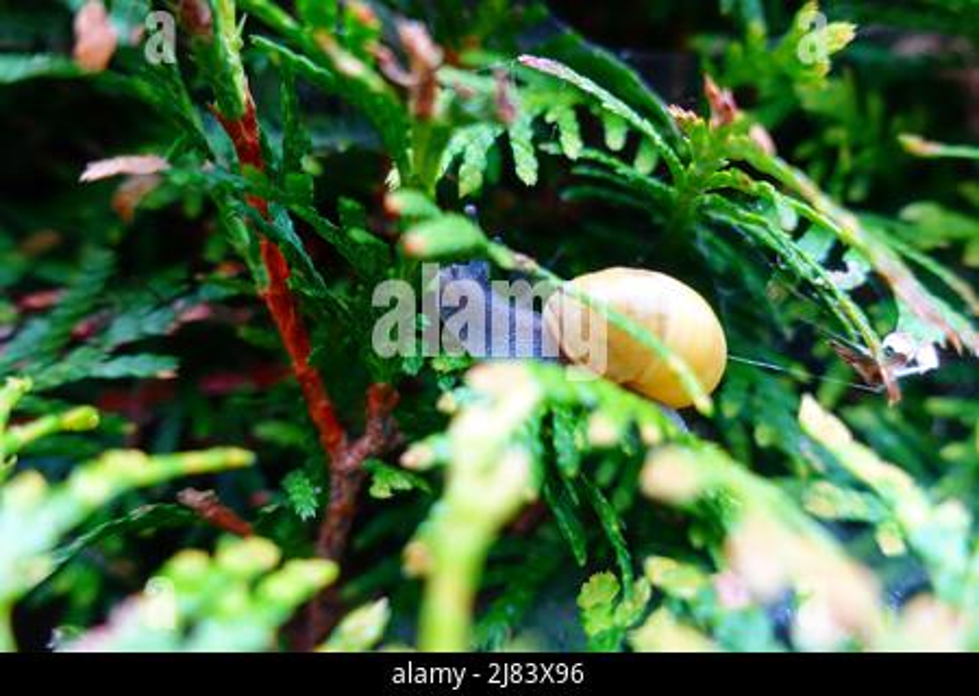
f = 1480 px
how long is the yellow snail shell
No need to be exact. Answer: around 2 cm
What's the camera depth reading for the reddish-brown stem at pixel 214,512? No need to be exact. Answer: around 17 cm
